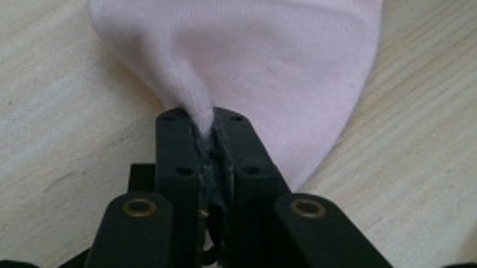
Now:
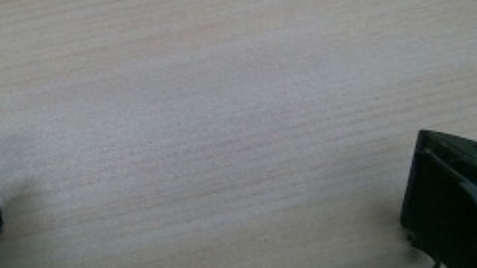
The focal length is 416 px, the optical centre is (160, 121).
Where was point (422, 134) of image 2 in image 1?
on the gripper
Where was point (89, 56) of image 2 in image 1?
out of view
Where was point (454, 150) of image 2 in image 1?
on the gripper
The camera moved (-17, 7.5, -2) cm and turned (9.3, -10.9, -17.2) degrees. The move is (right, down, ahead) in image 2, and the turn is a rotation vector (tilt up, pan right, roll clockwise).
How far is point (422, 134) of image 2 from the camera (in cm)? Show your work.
In image 1: it moves with the camera, so can't triangulate
Depth by eye ≈ 7.9 cm
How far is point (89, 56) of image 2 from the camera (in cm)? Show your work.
In image 1: out of view, so can't triangulate
Depth by eye ≈ 11.8 cm
